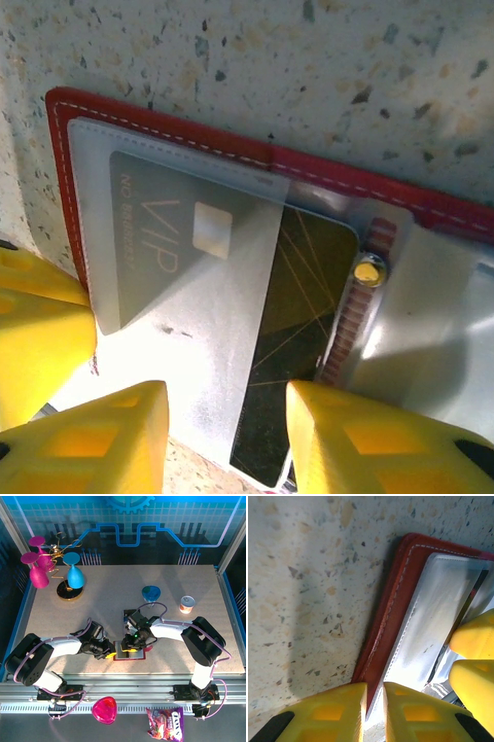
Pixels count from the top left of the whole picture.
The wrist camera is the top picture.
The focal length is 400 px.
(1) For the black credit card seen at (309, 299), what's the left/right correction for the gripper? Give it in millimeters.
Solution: Just about 16 millimeters right.
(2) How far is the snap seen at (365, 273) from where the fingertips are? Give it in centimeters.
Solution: I estimate 4.5 centimeters.
